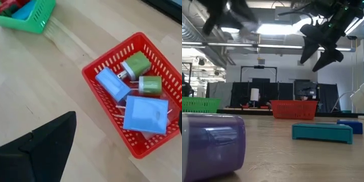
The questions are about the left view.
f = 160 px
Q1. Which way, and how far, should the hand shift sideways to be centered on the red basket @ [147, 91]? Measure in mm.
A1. 41 millimeters right or so.

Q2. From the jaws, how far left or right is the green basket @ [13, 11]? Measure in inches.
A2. 9.6 inches left.

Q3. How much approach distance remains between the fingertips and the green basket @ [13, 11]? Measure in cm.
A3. It's 31.7 centimeters.

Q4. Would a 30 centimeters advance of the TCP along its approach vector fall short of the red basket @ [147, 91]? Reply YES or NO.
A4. NO

